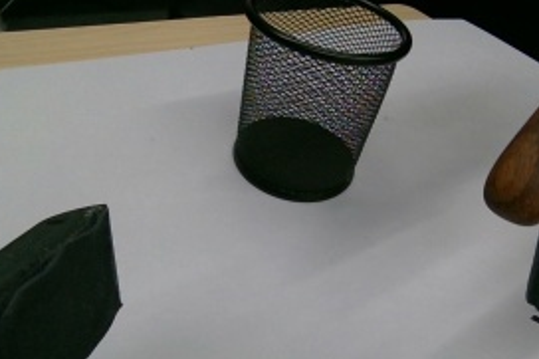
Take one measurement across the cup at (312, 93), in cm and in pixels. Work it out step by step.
Actual span ≈ 7.7 cm
Opposite edges: (243, 88), (381, 99)
Span in the image = √((381 - 243)² + (99 - 88)²) = 138 px
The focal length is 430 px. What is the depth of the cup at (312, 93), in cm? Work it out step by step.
Distance from the camera = focal length · actual span / span in the image = 430 · 7.7 / 138 = 24.0 cm
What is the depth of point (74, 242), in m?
0.075
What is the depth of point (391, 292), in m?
0.232
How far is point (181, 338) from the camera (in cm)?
19.0
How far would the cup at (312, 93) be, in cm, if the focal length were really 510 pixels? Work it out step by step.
Distance from the camera = focal length · actual span / span in the image = 510 · 7.7 / 138 = 28.5 cm
